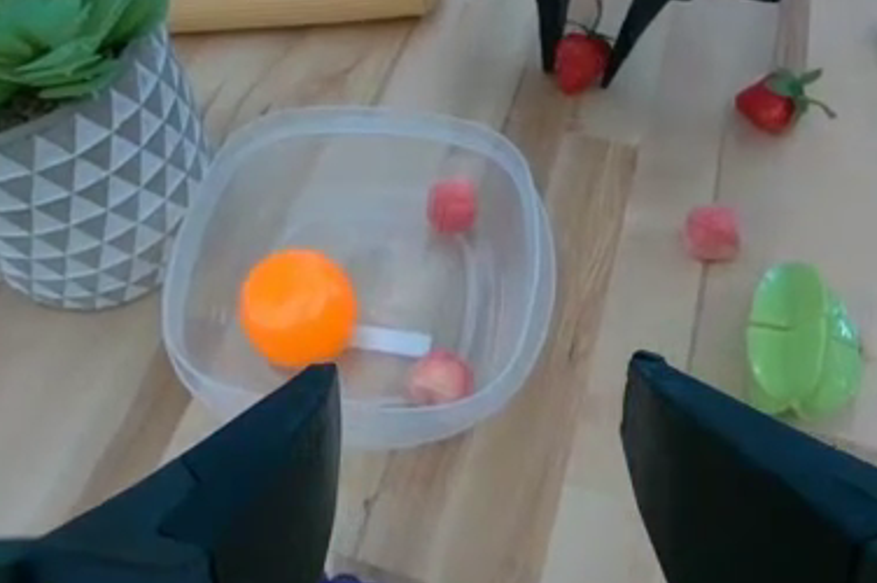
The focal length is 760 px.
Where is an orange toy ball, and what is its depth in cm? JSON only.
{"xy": [297, 299], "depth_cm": 33.1}
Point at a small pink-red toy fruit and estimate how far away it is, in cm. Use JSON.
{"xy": [441, 371], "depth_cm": 34.3}
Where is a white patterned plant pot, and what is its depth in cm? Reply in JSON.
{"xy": [59, 192], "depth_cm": 31.3}
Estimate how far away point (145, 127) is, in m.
0.325
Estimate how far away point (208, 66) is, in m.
0.485
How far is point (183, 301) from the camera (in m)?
0.349
